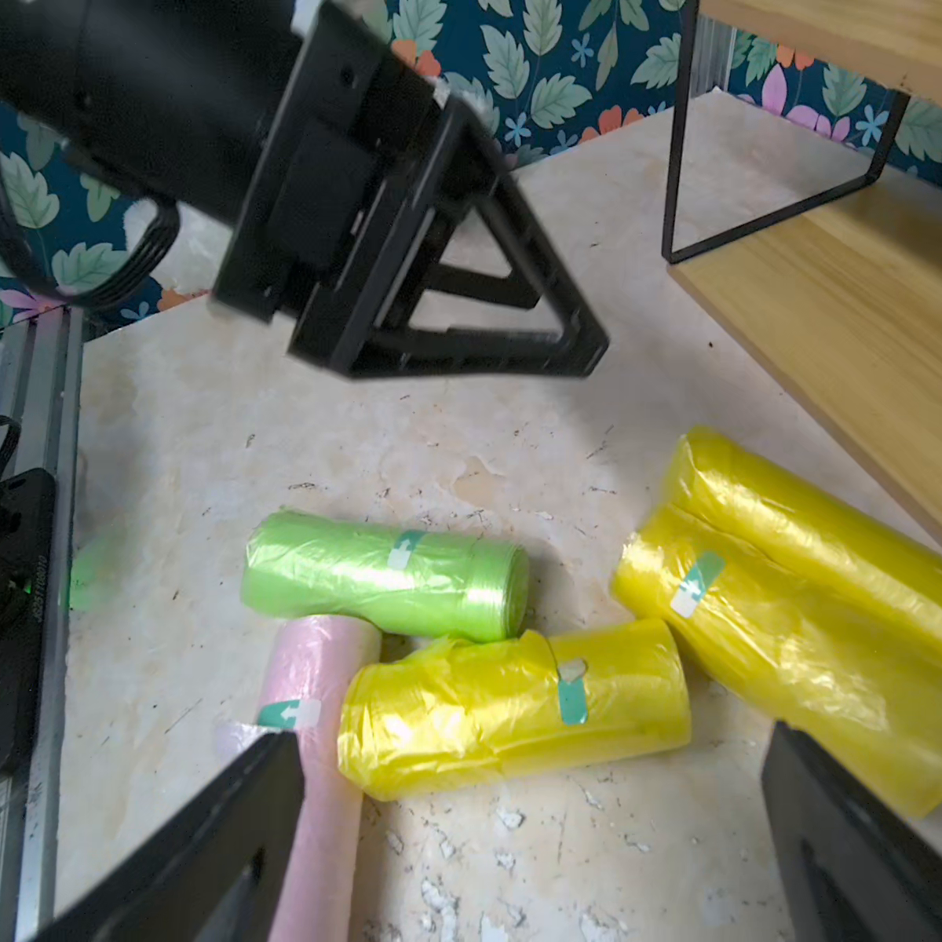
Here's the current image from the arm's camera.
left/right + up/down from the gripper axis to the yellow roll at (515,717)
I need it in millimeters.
2 mm left, then 85 mm down

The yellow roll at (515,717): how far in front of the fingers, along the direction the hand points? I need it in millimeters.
About 77 mm

